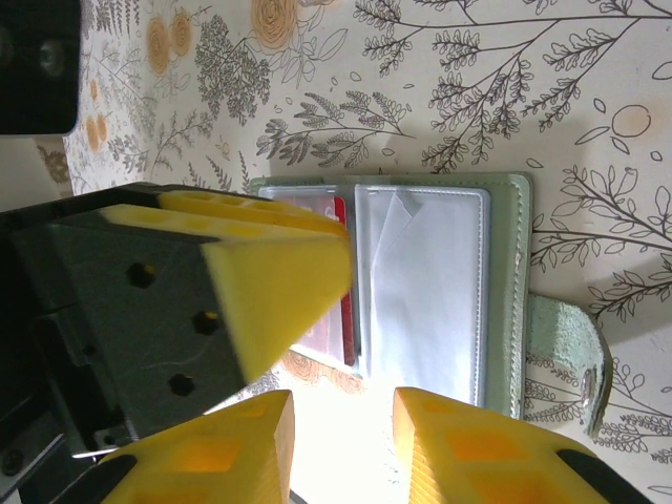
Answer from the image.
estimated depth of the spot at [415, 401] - 3 inches
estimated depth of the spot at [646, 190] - 4 inches
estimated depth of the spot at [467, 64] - 6 inches
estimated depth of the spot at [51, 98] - 5 inches
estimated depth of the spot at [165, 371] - 4 inches
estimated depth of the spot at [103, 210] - 4 inches
